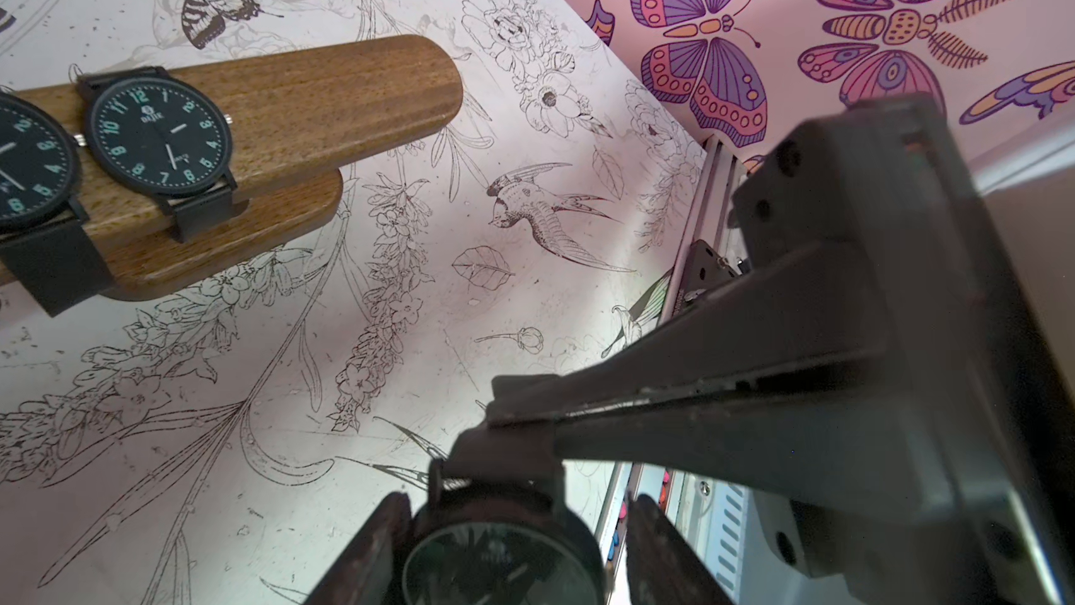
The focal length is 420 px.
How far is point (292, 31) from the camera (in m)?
0.306
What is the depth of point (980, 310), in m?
0.078
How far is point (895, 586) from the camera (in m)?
0.092
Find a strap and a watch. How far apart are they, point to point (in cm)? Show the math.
Strap: at (52, 259), depth: about 13.5 cm
Watch: at (157, 133), depth: about 15.1 cm
Offset across the image: about 4.7 cm
Depth offset = 15.1 - 13.5 = 1.6 cm
Straight-line distance = sqrt(offset across the image^2 + depth offset^2) = sqrt(4.7^2 + 1.6^2) = 5.0 cm
